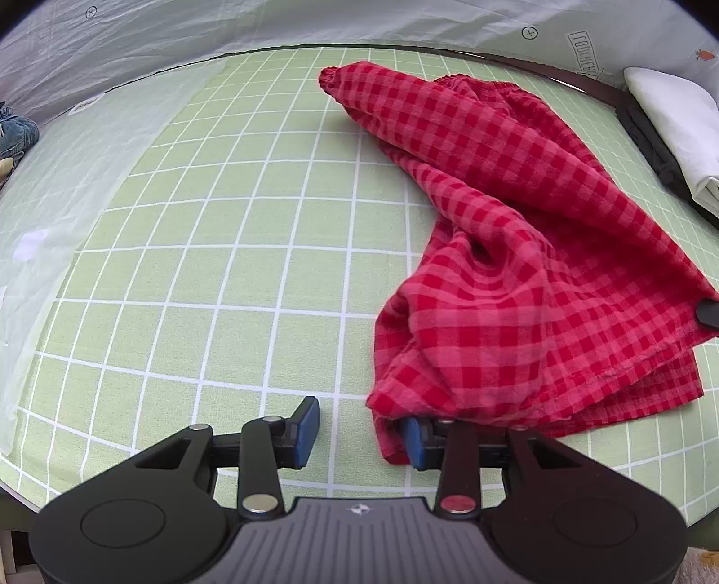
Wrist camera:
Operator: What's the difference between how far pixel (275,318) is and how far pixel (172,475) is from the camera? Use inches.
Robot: ~5 inches
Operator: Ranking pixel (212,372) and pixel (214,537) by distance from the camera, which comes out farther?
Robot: pixel (212,372)
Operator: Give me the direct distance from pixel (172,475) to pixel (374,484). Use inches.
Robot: ~4 inches
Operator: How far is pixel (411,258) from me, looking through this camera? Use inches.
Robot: ~8 inches
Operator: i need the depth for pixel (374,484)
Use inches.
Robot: ~6 inches
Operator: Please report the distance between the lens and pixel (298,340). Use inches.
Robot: ~7 inches
